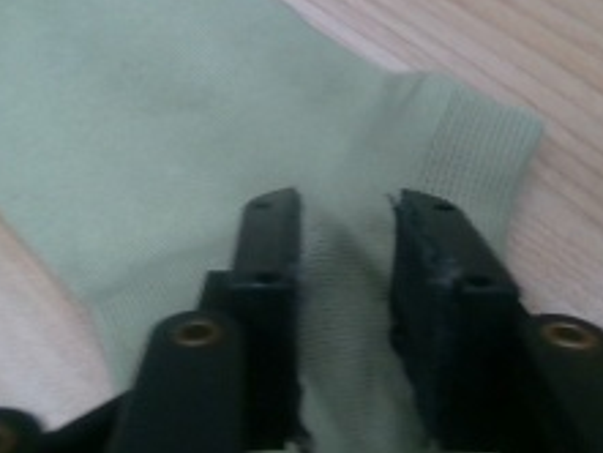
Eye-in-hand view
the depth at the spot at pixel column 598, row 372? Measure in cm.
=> 6.4 centimetres
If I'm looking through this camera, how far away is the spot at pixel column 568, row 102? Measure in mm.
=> 129 millimetres
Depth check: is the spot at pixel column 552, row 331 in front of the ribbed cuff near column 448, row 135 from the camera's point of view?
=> yes
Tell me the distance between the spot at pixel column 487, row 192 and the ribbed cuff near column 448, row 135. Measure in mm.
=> 12 millimetres
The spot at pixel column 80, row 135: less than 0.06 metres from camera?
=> no
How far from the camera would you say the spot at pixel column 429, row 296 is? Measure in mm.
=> 78 millimetres
